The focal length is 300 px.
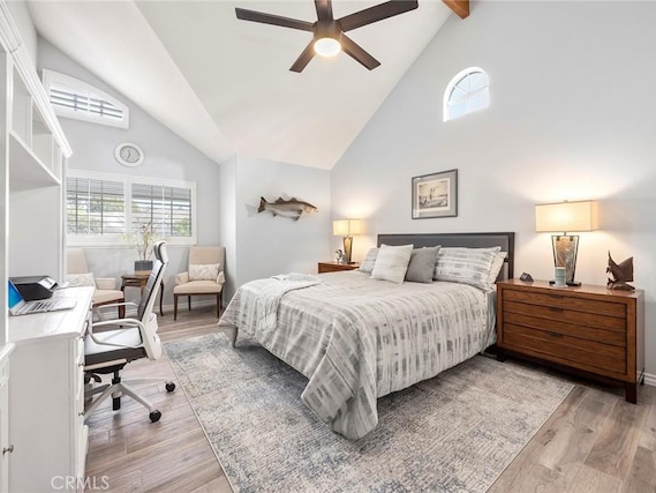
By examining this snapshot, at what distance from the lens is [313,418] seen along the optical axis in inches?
75.6

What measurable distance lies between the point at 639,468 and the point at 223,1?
4528mm

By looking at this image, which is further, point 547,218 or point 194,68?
point 194,68

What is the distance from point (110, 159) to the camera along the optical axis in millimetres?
4445

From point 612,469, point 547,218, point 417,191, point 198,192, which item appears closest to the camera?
point 612,469

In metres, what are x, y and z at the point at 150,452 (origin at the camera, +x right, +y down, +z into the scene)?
(-0.97, 1.12, 1.67)

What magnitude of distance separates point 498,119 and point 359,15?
1.96m

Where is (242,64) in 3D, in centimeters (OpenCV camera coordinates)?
(-96, -208, 344)

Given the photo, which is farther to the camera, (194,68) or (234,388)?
(194,68)

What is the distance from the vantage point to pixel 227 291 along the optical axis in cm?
502

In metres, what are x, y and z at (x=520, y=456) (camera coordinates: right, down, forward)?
(1.02, 1.11, 1.55)

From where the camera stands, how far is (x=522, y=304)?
8.43ft

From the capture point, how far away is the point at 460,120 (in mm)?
3578

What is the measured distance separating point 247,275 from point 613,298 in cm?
425

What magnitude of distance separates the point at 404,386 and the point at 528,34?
3589mm

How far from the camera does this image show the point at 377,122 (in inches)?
186

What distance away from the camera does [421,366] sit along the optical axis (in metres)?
2.10

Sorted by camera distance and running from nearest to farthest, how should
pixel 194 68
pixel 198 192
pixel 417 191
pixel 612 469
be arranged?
pixel 612 469 → pixel 194 68 → pixel 417 191 → pixel 198 192

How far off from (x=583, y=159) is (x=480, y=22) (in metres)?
2.01

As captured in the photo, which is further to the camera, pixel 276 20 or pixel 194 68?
pixel 194 68

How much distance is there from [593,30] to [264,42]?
313 cm

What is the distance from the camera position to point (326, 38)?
2.37m

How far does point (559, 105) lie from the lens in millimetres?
2774
